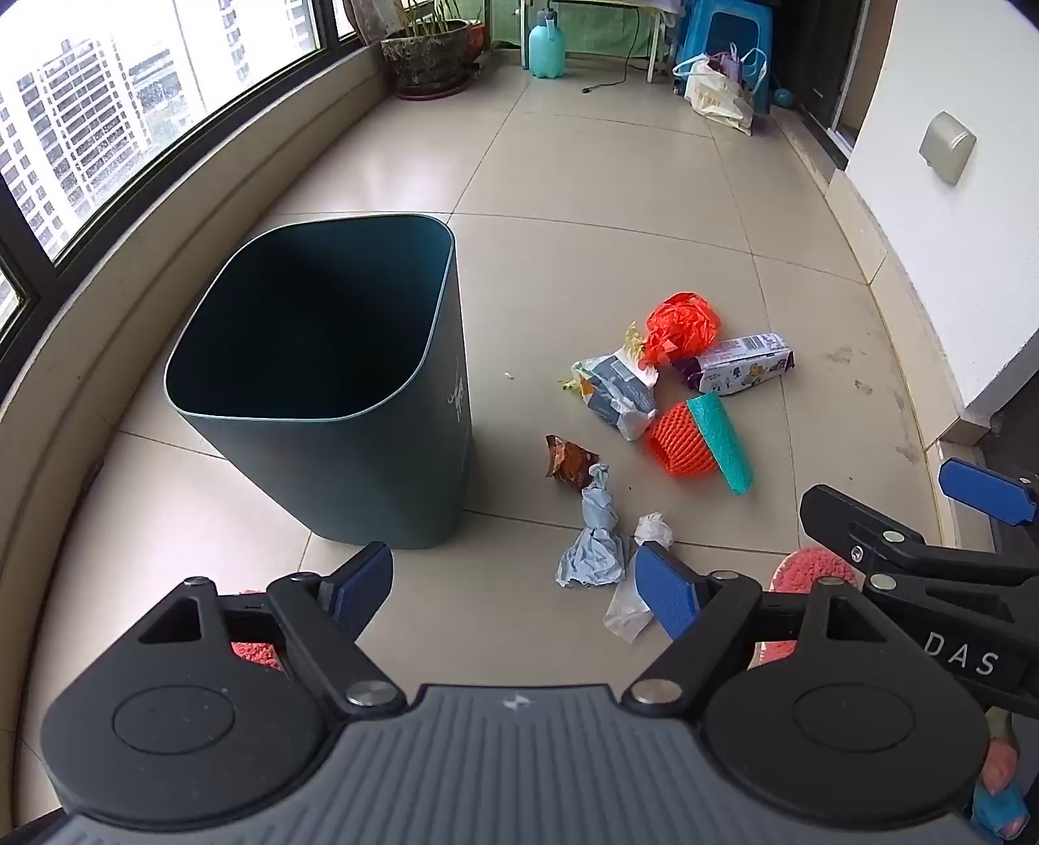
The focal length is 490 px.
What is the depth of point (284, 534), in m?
0.523
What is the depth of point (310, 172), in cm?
100.0
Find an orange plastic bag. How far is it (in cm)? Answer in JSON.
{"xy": [683, 324], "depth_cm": 61.6}
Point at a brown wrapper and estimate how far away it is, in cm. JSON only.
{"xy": [568, 461], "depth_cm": 55.3}
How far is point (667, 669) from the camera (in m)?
0.065
